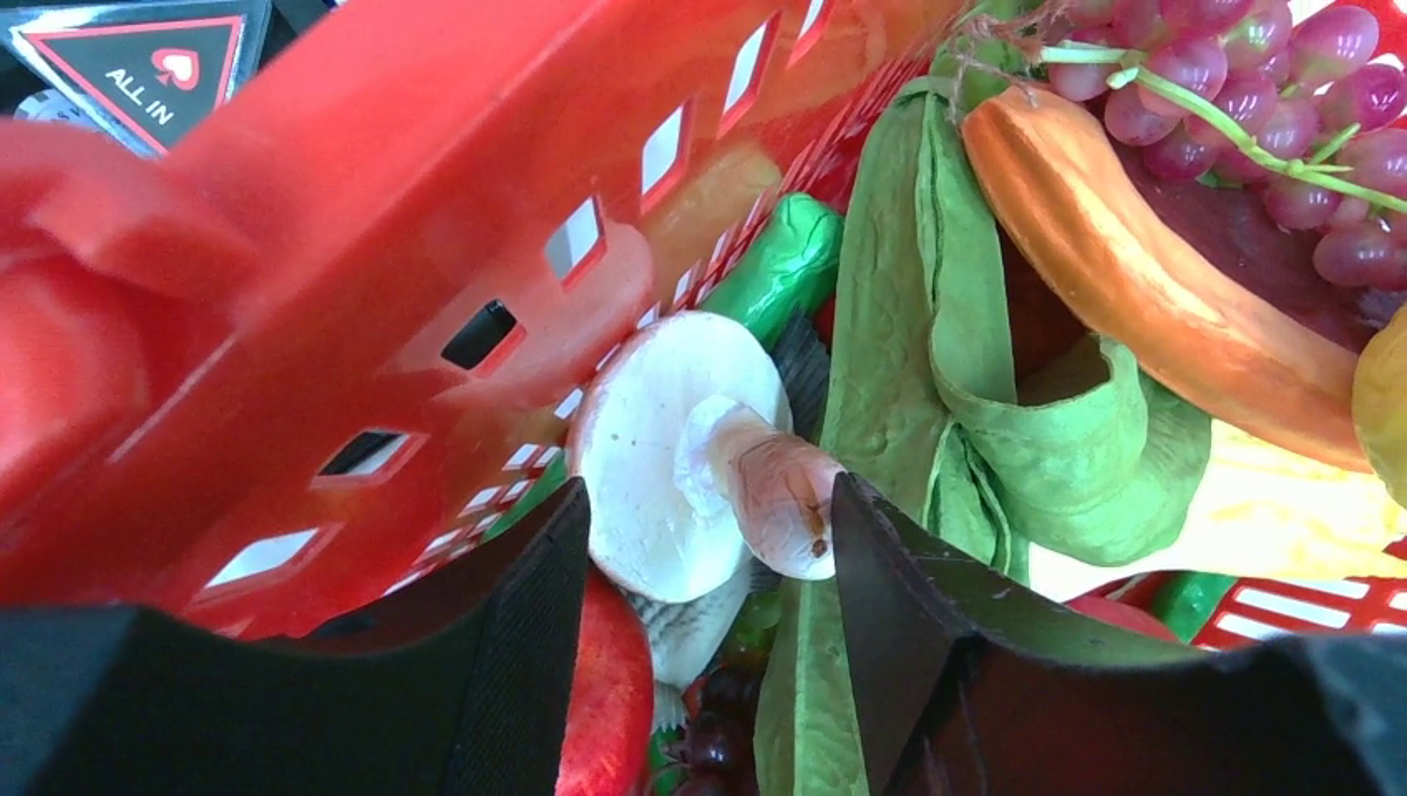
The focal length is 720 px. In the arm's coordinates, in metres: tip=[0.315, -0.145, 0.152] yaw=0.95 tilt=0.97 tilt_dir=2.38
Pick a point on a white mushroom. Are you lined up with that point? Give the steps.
White mushroom: at (705, 481)
Going straight down, the gripper lands at: (682, 484)
Gap right in the picture: about 0.007 m
Gap up in the picture: about 0.001 m
Picture right, in the arm's axes = (cos(yaw), sin(yaw)) = (cos(0.95), sin(0.95)) = (0.582, 0.813)
Picture up, in the arm's axes = (-sin(yaw), cos(yaw)) = (-0.813, 0.582)
Move = gap right * picture right + gap up * picture up = 0.007 * (0.582, 0.813) + 0.001 * (-0.813, 0.582) = (0.003, 0.006) m
Target = tip + move = (0.315, -0.145) + (0.003, 0.006) = (0.318, -0.139) m
Distance to move = sqrt(0.003^2 + 0.006^2) = 0.007 m
Lined up (within 0.02 m)? 0.007 < 0.02, so yes
